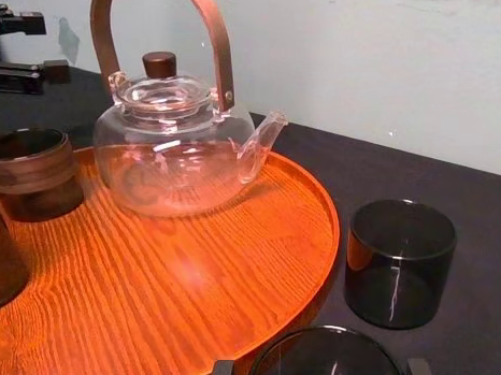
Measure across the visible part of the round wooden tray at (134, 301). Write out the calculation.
Physical span ≈ 20.9 cm
Edge pixels: (23, 293), (327, 293)
Span in the image = 327 - 23 = 304 px
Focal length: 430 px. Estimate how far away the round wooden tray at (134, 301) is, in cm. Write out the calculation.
Depth = focal length × physical span / span in the image = 430 × 20.9 / 304 = 29.6 cm
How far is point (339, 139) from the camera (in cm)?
50.9
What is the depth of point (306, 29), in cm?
48.6
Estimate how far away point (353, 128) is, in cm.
51.8
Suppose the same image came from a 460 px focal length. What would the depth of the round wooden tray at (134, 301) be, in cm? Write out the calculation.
Depth = focal length × physical span / span in the image = 460 × 20.9 / 304 = 31.6 cm
